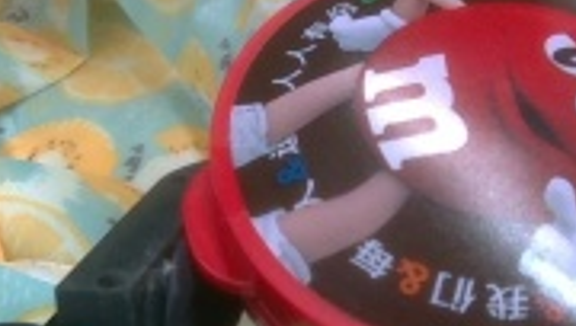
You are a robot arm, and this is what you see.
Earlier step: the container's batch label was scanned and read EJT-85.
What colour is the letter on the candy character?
The letter is white.
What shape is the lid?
The lid is round.
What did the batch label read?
The batch label read EJT-85.
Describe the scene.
A round container printed with a cartoon candy character and Chinese characters fills the right side of the view. A dark gripper part is at the lower left, next to the container's edge. Behind them is a surface with a fruit-slice pattern.
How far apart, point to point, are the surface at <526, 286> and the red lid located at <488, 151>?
roughly 1.6 cm
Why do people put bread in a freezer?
Freezing bread keeps it from going stale or mouldy for longer.
